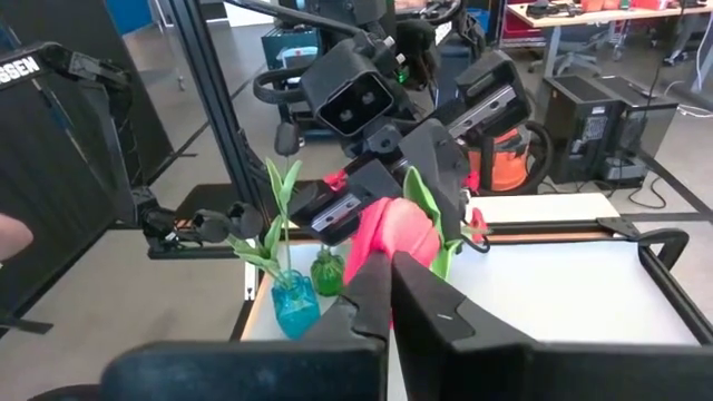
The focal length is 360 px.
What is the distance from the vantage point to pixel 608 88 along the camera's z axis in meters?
2.01

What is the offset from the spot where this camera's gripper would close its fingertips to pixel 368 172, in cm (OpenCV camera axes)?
(-0.4, -3.9, 13.6)

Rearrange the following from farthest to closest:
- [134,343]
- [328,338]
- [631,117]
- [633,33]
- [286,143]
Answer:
[633,33], [631,117], [134,343], [286,143], [328,338]

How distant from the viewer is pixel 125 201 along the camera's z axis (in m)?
0.71

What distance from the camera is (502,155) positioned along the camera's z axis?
6.001 ft

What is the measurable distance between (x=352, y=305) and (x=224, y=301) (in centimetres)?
183.4

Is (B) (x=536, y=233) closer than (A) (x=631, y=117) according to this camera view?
Yes

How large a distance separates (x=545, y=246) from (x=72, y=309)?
215.7 centimetres

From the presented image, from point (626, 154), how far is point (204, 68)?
7.699ft

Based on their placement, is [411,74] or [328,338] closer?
[328,338]

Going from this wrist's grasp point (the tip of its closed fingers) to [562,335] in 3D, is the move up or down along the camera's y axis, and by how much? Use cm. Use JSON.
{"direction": "down", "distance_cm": 19.0}

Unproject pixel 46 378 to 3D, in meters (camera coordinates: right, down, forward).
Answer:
(-1.324, 0.745, 1.513)

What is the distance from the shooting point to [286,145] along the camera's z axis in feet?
1.60

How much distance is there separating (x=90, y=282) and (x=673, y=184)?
334.6 centimetres

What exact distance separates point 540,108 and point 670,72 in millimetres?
1904

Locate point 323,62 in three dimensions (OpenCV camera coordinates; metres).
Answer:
(-0.022, -0.088, 0.225)

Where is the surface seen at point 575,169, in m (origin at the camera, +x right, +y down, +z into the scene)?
(1.308, -0.197, 2.153)

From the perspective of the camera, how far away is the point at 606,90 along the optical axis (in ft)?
6.55

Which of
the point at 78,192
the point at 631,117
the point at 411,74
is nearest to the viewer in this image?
the point at 411,74

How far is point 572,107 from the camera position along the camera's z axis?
6.463 ft

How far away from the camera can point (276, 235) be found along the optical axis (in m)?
0.42

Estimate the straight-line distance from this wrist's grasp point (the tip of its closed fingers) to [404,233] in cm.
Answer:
1.5

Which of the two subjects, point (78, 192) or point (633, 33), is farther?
point (633, 33)

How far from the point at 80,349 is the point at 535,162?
8.282 feet

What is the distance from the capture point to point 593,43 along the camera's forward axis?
327.4 centimetres

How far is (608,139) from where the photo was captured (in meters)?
2.02

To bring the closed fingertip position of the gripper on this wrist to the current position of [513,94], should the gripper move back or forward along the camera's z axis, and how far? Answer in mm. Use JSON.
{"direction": "forward", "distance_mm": 124}
